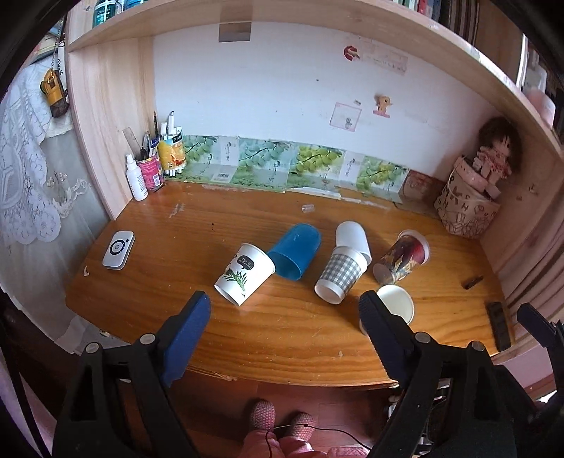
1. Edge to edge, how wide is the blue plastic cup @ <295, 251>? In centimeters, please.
Roughly 6.7 centimeters
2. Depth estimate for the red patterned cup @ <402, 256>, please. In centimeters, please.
Roughly 36.3 centimeters
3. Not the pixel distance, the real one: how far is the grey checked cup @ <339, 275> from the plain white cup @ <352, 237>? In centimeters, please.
Roughly 9.7 centimeters
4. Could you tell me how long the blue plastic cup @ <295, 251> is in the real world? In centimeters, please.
Roughly 10.9 centimeters
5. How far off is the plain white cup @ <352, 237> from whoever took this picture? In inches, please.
Roughly 15.6 inches
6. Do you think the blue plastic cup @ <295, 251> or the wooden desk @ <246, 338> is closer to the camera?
The wooden desk
